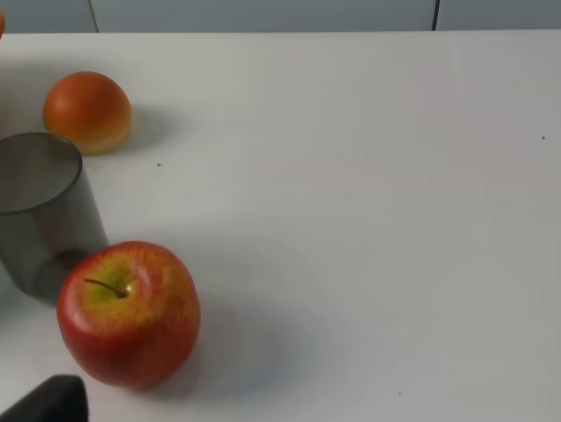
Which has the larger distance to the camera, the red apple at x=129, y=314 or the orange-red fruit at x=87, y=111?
orange-red fruit
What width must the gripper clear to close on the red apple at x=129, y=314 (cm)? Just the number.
7.3
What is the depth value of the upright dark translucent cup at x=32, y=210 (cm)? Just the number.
37.2
